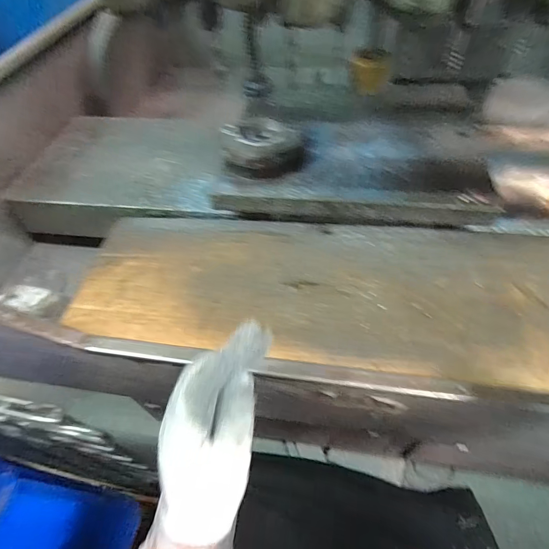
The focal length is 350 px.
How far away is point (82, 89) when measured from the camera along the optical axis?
0.73 meters

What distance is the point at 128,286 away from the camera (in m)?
0.43

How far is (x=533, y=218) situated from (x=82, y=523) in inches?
25.26

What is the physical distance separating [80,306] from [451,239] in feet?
1.46

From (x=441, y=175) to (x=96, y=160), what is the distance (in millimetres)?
560

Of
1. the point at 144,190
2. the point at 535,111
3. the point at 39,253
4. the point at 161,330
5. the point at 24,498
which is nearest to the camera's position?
the point at 24,498

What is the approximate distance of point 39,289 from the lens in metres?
0.55

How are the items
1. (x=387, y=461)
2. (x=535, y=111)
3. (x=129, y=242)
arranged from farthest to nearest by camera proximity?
(x=387, y=461)
(x=535, y=111)
(x=129, y=242)

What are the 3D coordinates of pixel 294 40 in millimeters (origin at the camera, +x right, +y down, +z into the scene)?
(22, -256, 389)

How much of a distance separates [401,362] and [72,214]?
0.56m

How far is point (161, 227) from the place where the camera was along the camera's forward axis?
0.50m

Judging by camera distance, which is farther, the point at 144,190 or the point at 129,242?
the point at 144,190

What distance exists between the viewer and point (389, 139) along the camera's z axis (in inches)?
19.71

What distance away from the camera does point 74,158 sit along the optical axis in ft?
2.10

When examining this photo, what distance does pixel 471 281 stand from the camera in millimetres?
379

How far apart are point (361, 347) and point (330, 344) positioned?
3.2 centimetres

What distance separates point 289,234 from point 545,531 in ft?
3.49

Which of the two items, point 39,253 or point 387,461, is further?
point 387,461

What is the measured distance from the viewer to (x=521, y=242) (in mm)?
406

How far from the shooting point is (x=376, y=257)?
41.1cm

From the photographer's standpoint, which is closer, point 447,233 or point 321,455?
point 447,233

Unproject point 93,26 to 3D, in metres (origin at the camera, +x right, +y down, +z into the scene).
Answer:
(-0.371, -0.508, 0.726)

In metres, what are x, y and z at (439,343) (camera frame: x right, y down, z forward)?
(0.161, 0.068, 0.347)
